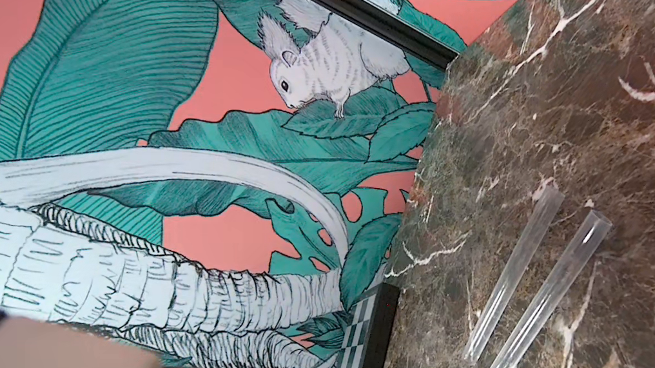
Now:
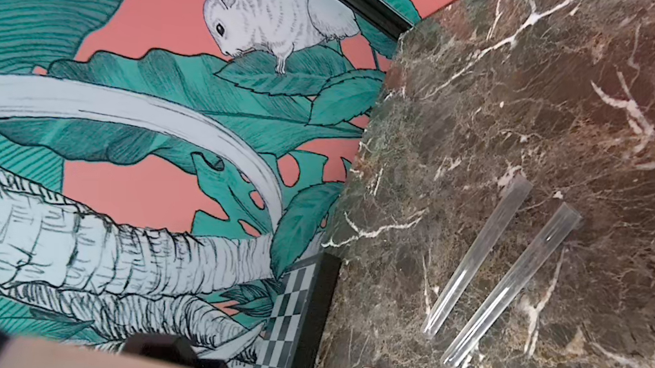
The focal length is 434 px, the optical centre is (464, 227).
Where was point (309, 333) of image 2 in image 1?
[371, 362]
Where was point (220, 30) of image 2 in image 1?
[284, 86]
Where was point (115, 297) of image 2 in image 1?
[208, 335]
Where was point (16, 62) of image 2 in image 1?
[124, 138]
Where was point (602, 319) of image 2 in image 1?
[637, 338]
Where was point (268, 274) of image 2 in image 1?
[339, 306]
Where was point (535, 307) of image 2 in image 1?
[569, 327]
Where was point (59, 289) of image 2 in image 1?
[163, 330]
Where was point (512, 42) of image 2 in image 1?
[543, 52]
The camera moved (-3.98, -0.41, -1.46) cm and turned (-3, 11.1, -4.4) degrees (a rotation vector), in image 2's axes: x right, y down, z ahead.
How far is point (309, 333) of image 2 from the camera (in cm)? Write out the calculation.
In image 1: (371, 362)
Lens distortion: small, but non-square pixels can throw off triangulation
Depth ≈ 53.2 cm
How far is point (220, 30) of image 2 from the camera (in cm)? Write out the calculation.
In image 1: (284, 86)
Lens distortion: small, but non-square pixels can throw off triangulation
Depth ≈ 60.5 cm
